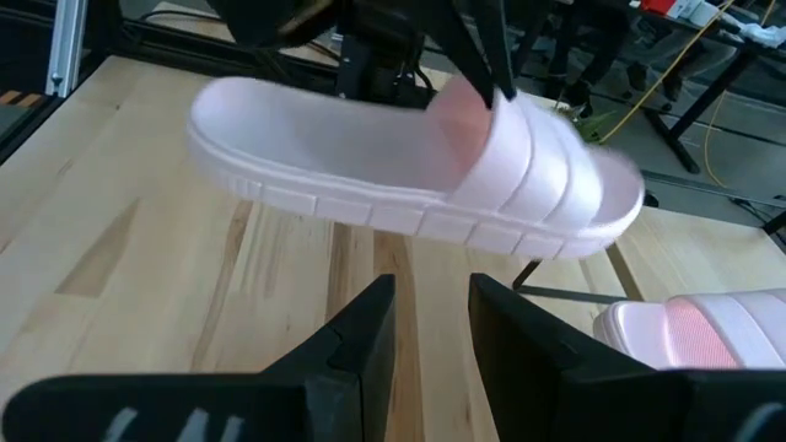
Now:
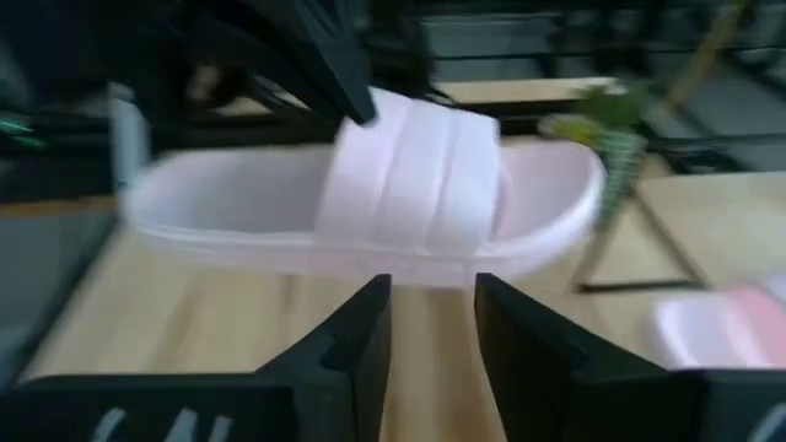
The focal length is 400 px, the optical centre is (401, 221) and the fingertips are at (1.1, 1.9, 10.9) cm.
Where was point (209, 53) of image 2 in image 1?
out of view
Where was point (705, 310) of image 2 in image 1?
[644, 316]
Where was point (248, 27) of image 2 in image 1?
out of view
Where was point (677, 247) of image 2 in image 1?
[619, 263]
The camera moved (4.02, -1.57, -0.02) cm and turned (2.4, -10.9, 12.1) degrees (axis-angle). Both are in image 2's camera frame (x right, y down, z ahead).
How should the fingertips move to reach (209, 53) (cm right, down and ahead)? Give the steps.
Same point in image 1: out of view, so can't triangulate
Estimated depth ≈ 16.4 cm
Right of the camera ≈ -8.0 cm
Down from the camera ≈ -7.0 cm
Offset = (right, down, depth) − fingertips = (-8.0, -7.0, 16.4) − (1.1, 1.9, 10.9) = (-9.1, -8.9, 5.5) cm
Is that point where the fingertips would close? no
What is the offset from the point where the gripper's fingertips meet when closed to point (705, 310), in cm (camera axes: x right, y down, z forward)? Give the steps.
Same point in image 1: (644, 316)
Lens distortion: small
With the camera's turn undone = (644, 316) rotated by (-2.4, 10.9, -12.1) degrees = (786, 279)
Disparity in x = 786 − 705 = 81 px
Pixels from centre = 786 − 401 = 385 px
Depth = (focal length × move right − pixels from centre × move ahead) / disparity = (400 × 4.02 − 385 × (-0.02)) / 81 = (1608 − (-7.7)) / 81 = 1615.7 / 81 = 19.9 cm
Right of the camera ≈ 15.3 cm
Down from the camera ≈ 4.5 cm
Offset = (right, down, depth) − fingertips = (15.3, 4.5, 19.9) − (1.1, 1.9, 10.9) = (14.2, 2.6, 9.0) cm
Is that point where the fingertips would close? no
